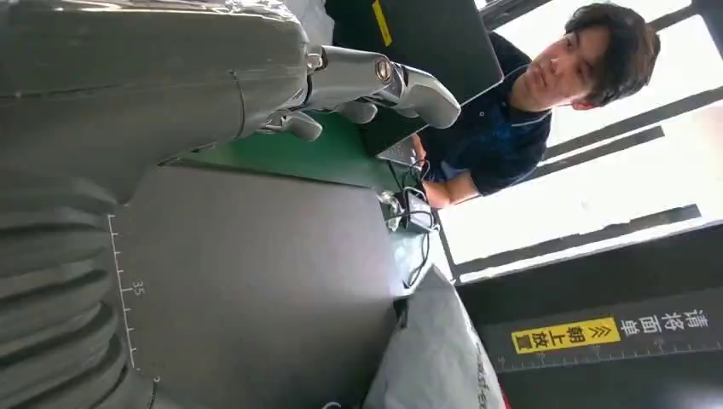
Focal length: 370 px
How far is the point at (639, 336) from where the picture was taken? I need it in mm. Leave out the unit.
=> 302
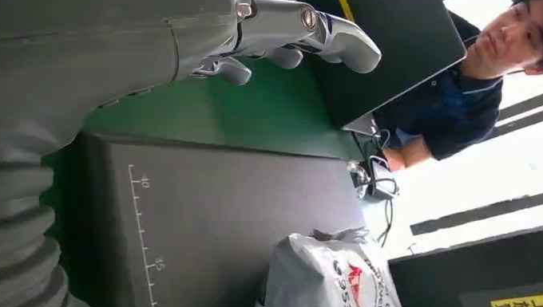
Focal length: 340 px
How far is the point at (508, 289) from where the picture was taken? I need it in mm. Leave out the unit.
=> 312
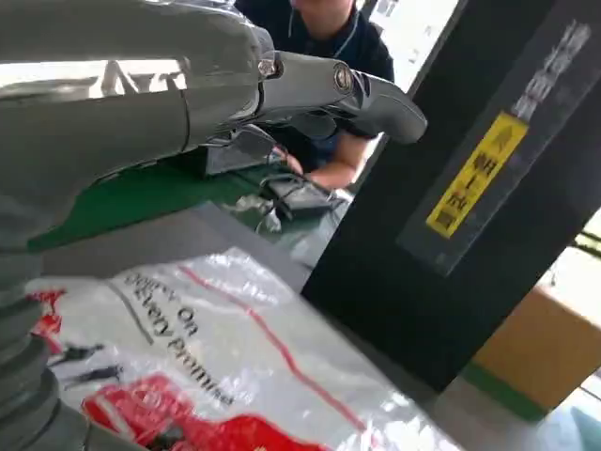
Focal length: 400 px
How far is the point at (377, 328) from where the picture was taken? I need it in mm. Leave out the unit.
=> 303
